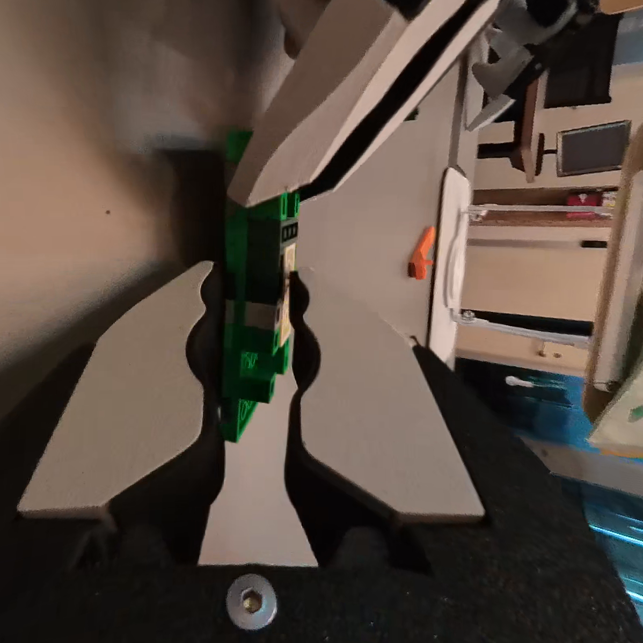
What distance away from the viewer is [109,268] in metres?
0.105

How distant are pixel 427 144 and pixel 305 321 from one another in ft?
1.116

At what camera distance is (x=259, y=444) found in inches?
7.42

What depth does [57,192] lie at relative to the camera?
0.089 m

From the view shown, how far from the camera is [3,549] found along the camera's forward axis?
5.3cm

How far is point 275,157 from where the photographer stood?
10.2 centimetres

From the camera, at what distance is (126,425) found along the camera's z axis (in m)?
0.072

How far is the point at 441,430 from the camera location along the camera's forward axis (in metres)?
0.080

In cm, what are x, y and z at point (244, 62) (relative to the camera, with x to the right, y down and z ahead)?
(-2.8, -9.1, 14.5)

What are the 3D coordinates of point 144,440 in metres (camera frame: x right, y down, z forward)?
(-0.030, 0.020, 0.070)

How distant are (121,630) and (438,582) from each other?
0.037 metres

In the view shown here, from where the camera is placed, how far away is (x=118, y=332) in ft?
0.300

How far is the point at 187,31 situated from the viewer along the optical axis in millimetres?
119

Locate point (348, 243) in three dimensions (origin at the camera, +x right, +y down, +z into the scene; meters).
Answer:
(0.012, -0.046, 0.254)
